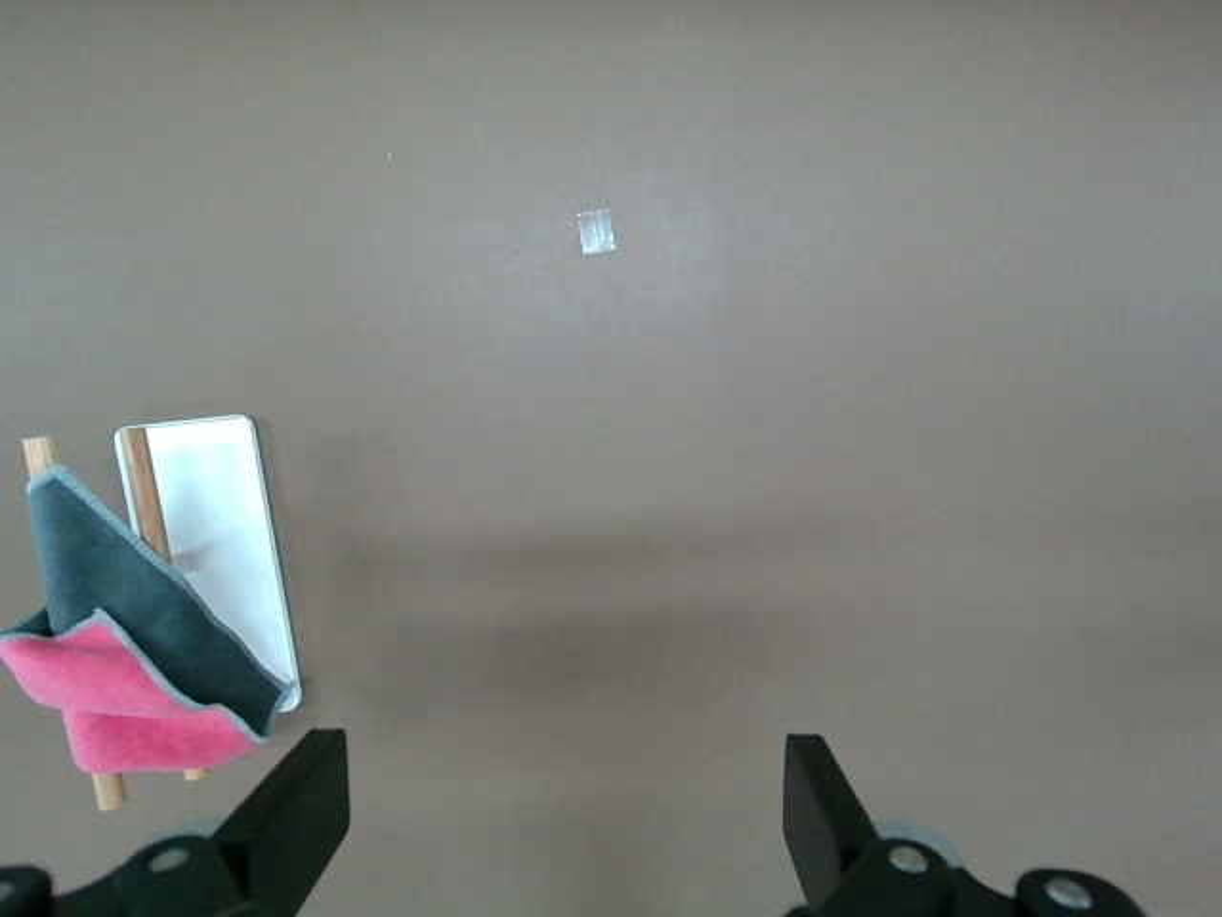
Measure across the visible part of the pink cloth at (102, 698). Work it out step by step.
True span: about 13.2 cm
Opposite edges: (22, 635), (191, 769)
Span in the image = sqrt((191 - 22)^2 + (769 - 635)^2) = 216 px
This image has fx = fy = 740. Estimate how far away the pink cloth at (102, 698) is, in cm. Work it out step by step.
Depth = focal length * true span / span in the image = 740 * 13.2 / 216 = 45.2 cm
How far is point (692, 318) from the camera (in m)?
0.557
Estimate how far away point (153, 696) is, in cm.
44.5
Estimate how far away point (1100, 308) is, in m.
0.554
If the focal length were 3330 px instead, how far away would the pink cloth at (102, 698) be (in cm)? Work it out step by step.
Depth = focal length * true span / span in the image = 3330 * 13.2 / 216 = 203.5 cm
